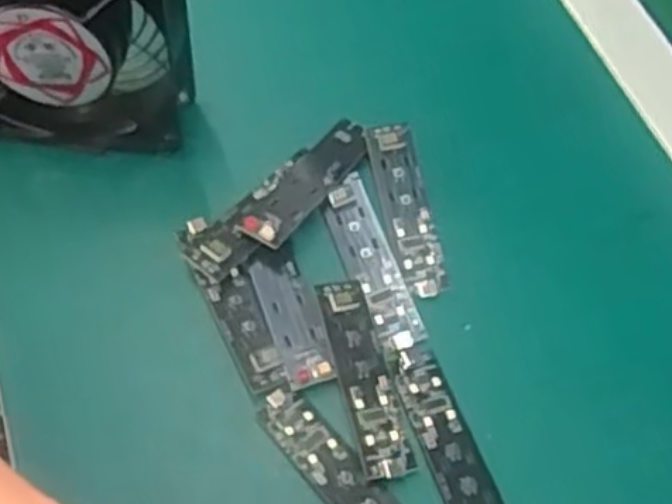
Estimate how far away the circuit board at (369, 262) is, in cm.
42.5
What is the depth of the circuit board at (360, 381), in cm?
39.6
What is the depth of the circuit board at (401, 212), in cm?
43.9
